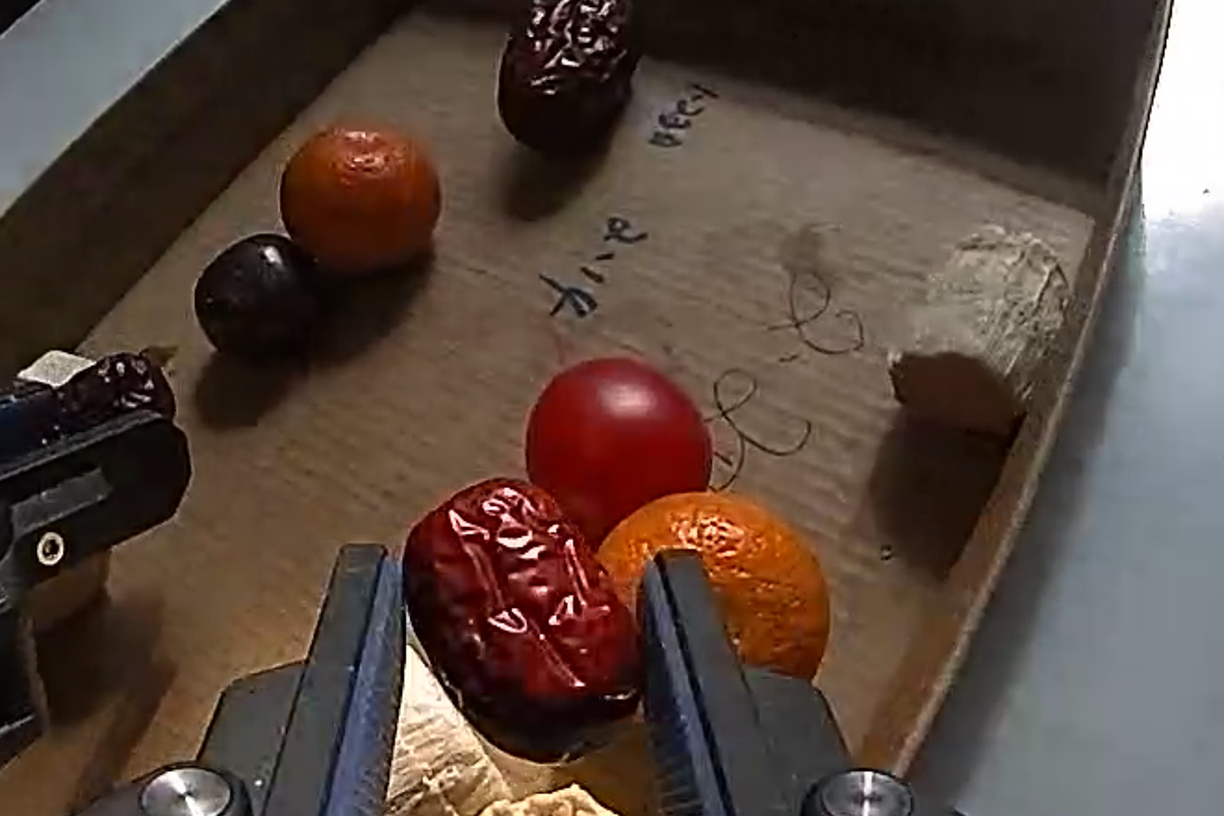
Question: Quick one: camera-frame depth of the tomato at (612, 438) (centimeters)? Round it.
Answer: 17

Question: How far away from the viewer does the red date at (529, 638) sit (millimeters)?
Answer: 111

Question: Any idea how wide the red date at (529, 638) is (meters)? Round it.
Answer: 0.02

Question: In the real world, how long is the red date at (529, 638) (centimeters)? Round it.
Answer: 3

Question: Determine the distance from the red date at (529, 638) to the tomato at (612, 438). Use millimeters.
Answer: 64

